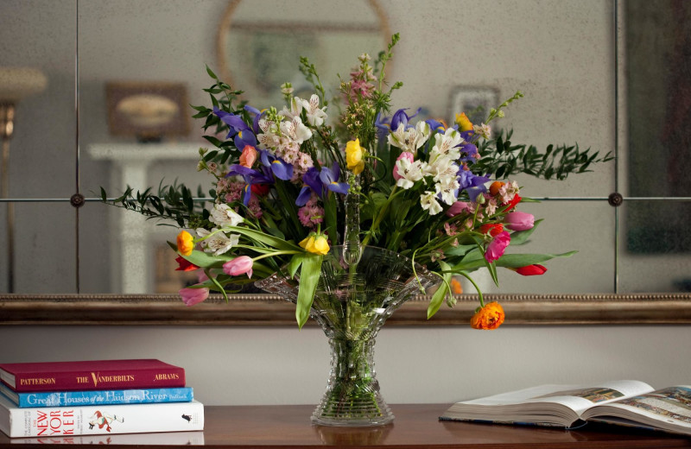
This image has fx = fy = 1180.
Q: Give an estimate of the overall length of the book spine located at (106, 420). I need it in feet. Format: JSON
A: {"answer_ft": 0.9}
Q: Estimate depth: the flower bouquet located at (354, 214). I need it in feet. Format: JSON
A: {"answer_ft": 5.7}
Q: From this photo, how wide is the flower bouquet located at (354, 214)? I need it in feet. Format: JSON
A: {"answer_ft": 2.5}
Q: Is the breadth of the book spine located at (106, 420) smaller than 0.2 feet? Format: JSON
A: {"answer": true}
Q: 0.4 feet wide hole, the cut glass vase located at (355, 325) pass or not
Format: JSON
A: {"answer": false}
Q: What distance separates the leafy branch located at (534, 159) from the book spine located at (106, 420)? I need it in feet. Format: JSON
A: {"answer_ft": 2.8}
